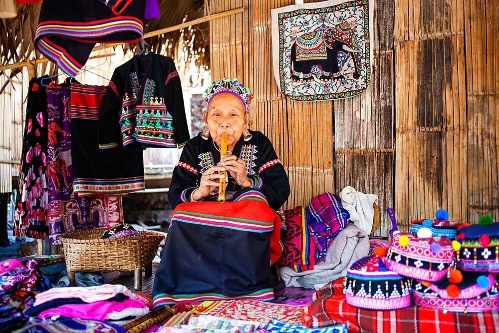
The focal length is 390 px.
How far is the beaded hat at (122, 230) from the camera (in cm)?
280.7
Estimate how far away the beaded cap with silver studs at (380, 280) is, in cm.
170.3
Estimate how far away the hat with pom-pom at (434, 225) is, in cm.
183.6
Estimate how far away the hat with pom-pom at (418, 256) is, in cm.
166.7
